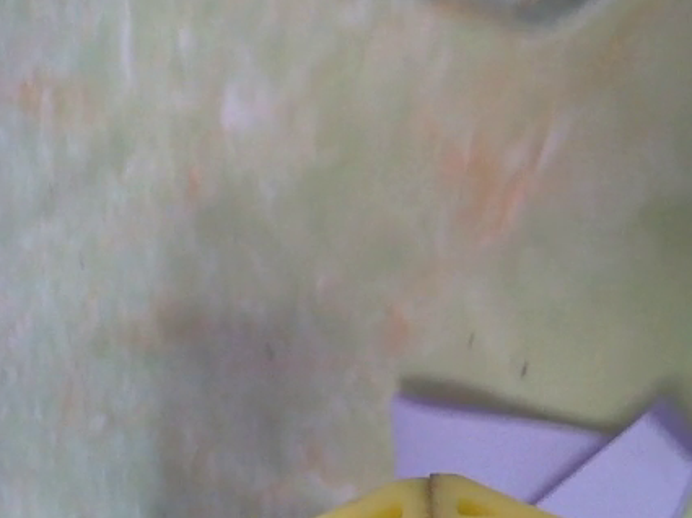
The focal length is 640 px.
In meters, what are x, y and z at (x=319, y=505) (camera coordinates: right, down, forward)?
(-0.008, 0.083, 0.214)

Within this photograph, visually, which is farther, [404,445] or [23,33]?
[23,33]

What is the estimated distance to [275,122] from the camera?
8.55 inches

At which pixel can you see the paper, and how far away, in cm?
(544, 453), 14.5 cm

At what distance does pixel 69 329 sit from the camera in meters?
0.391

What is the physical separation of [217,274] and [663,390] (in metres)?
0.175

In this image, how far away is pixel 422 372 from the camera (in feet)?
0.569

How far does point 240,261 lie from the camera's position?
0.790 feet

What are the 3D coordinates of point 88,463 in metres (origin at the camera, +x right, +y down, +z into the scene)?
(-0.148, 0.118, 0.384)

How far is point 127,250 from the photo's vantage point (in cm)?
31.8

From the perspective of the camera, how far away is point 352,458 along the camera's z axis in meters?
0.199

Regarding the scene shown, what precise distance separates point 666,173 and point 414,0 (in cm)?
8.3

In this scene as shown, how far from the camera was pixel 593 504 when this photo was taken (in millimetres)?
133

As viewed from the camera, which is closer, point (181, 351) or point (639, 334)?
point (639, 334)

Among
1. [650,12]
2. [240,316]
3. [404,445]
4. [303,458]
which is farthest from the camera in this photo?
[240,316]

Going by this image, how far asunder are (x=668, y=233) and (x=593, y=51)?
0.042m

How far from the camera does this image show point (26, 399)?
0.470 m

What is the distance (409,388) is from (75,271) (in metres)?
0.261
